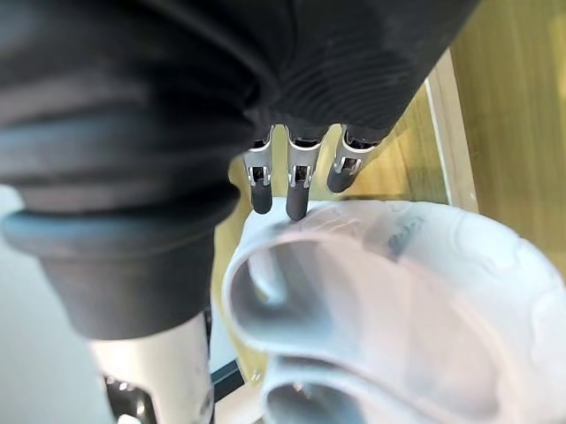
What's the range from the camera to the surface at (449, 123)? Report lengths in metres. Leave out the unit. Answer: 0.120
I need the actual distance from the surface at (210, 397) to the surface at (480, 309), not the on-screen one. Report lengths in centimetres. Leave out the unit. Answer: 10.7
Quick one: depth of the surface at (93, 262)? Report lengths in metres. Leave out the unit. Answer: 0.046
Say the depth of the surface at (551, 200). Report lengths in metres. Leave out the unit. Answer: 0.194
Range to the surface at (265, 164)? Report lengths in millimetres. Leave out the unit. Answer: 128
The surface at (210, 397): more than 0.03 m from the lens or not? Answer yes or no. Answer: Yes.
